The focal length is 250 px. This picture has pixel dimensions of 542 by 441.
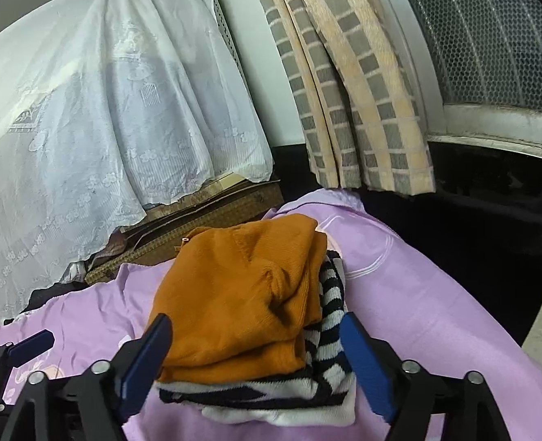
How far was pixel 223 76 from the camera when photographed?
75.9 cm

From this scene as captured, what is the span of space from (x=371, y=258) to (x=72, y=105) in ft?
2.928

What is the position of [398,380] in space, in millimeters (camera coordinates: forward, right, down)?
(65, 45, 53)

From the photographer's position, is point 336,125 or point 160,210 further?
point 160,210

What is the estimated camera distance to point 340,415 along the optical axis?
16.8cm

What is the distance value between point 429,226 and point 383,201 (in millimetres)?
143

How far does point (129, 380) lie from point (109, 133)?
29.15 inches

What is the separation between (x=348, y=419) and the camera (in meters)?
0.166

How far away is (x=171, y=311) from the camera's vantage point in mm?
198

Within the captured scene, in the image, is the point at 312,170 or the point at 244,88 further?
the point at 244,88

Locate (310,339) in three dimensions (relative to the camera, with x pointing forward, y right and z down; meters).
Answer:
(0.193, 0.035, 0.099)

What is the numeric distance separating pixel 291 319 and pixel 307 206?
1.206 feet

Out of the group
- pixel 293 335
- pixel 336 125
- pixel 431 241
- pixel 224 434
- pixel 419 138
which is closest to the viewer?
pixel 293 335

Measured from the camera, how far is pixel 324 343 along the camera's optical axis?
196mm

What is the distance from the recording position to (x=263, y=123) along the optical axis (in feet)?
2.993

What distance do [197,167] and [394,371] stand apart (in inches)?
29.80

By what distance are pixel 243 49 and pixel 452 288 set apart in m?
0.991

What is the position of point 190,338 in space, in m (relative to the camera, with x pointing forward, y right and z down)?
(0.168, -0.061, 0.089)

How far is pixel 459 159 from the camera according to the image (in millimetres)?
432

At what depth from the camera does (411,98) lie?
333 millimetres

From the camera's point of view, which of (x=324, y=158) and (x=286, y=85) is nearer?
(x=324, y=158)

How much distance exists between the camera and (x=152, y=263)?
72.4 cm

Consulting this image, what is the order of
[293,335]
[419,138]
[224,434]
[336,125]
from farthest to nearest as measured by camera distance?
1. [336,125]
2. [419,138]
3. [224,434]
4. [293,335]
